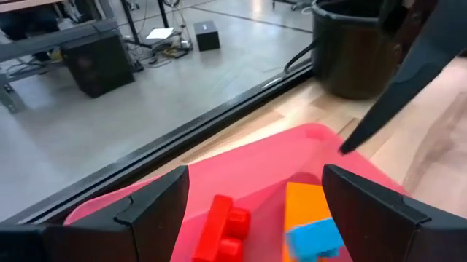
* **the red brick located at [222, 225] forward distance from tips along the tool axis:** 0.073 m.
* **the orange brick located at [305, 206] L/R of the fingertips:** Right.
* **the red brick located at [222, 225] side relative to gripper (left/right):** Left.
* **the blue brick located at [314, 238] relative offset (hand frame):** 0.043 m to the right / 0.065 m down / 0.028 m forward.
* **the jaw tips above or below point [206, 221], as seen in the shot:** Above.
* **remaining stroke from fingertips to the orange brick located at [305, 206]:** 0.082 m.
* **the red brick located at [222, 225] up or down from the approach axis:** Down.
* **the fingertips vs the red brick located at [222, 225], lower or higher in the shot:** Higher.
